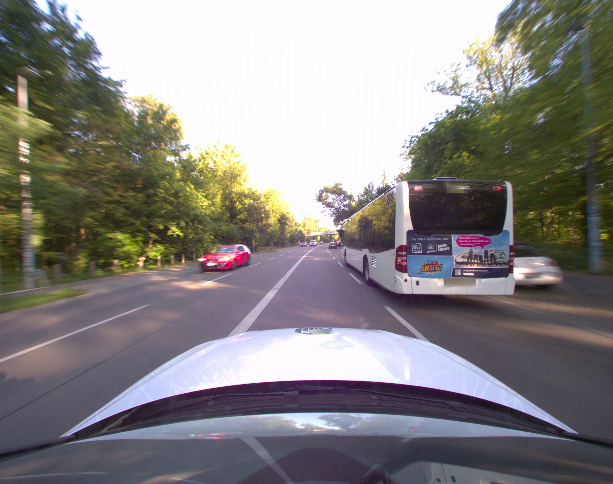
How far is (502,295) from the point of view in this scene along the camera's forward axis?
426 cm

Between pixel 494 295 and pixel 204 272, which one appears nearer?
pixel 494 295

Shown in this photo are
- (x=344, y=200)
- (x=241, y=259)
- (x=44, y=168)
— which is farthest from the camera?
(x=344, y=200)

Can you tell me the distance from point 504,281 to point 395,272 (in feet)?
6.22

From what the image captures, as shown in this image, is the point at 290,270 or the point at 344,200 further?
the point at 344,200

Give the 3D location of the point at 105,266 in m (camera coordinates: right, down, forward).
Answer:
(-13.80, 1.73, 15.38)

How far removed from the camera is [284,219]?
65100mm

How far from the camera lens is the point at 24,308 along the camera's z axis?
232 inches

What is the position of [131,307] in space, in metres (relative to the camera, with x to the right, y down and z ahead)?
(-4.52, 1.65, 5.78)

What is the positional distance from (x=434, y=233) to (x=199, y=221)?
19.5 meters

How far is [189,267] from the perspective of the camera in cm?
1639

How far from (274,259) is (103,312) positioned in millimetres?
15735

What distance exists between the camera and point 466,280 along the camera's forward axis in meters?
4.27

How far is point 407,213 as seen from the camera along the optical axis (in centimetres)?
439

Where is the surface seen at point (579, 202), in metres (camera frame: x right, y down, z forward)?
(11.20, -1.56, 9.57)

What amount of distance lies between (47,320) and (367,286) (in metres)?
8.10

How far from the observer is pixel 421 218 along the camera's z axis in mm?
4284

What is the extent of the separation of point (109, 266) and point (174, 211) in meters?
5.26

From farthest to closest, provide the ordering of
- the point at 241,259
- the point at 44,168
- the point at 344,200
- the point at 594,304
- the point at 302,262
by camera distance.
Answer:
the point at 344,200 → the point at 302,262 → the point at 241,259 → the point at 44,168 → the point at 594,304

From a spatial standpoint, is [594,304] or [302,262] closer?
[594,304]

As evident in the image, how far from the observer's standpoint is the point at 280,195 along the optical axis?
64.4 meters

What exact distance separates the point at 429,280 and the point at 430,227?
0.97 metres

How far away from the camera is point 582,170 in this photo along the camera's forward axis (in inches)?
324
